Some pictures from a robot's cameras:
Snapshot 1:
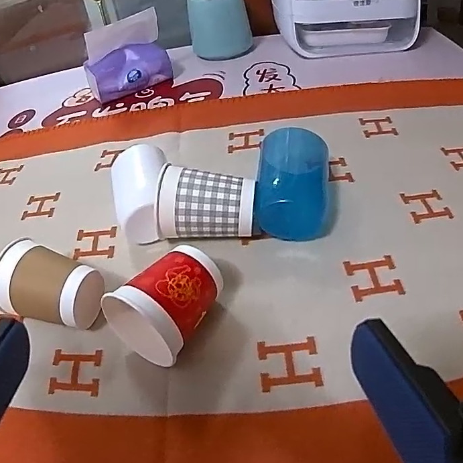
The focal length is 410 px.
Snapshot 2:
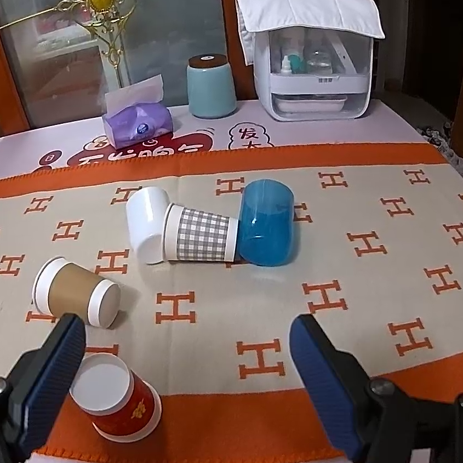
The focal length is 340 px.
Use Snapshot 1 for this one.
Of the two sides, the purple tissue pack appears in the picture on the left.
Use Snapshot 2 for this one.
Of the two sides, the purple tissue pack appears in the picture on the left.
